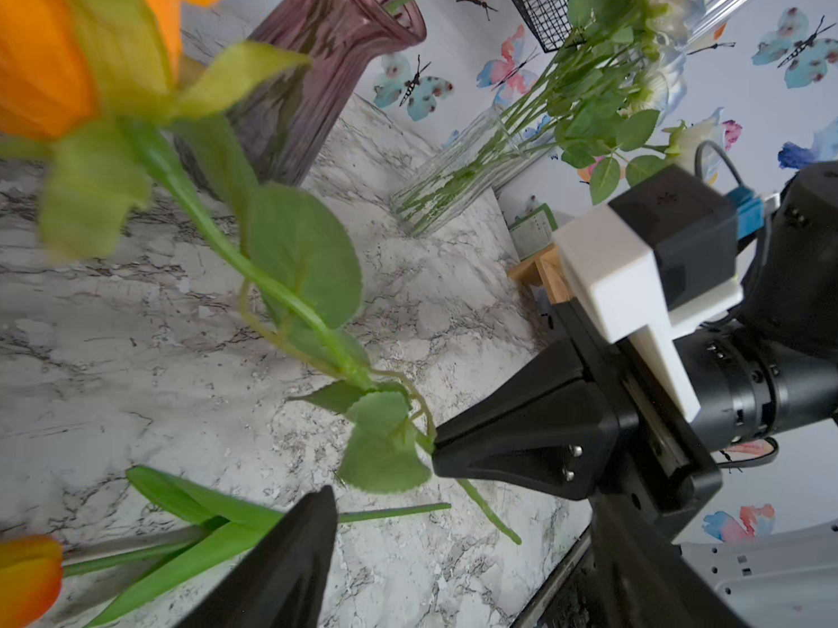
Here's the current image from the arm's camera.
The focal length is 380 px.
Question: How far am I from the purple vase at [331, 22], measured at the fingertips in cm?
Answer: 28.3

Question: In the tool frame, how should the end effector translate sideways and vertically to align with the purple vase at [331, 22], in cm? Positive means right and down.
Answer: [-8.6, -12.7]

